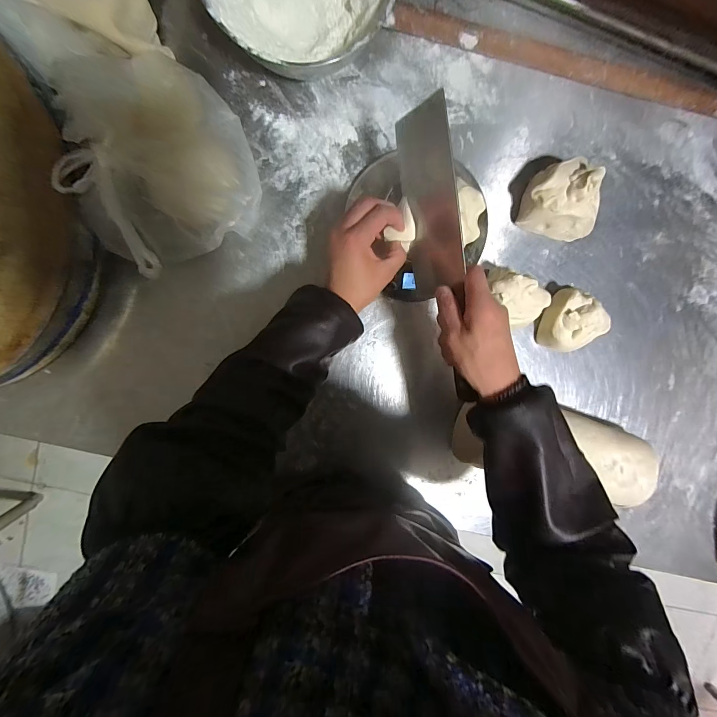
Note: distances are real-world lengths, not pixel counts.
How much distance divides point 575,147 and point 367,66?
11.91 inches

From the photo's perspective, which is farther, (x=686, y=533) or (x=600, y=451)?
(x=686, y=533)

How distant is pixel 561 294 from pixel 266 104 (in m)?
0.465

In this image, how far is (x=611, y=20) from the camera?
0.428 m

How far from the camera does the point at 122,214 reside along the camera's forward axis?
371 mm

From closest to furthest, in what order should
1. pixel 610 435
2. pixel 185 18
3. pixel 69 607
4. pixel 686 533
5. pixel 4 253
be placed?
1. pixel 69 607
2. pixel 4 253
3. pixel 185 18
4. pixel 610 435
5. pixel 686 533

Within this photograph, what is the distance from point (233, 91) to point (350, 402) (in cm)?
42.9

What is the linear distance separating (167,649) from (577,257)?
1.992ft

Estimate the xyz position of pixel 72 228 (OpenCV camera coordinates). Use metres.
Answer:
(-0.314, -0.142, 0.384)

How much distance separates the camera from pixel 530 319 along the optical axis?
1.589 ft

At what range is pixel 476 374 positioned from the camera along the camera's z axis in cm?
33.6

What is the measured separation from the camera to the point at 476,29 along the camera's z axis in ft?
1.395

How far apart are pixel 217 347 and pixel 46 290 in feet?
0.604

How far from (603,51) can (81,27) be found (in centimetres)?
60.5

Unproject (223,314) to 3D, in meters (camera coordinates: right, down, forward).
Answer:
(-0.184, -0.060, 0.476)

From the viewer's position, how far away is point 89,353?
18.94 inches

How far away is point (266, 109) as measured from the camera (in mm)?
444

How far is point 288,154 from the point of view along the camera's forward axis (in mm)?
456

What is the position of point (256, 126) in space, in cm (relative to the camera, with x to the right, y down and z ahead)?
(-13.0, -29.5, 44.6)

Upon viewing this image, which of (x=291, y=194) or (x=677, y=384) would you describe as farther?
(x=677, y=384)

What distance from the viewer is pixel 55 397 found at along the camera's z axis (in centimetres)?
47.5

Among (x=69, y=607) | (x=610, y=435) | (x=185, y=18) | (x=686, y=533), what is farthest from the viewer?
(x=686, y=533)
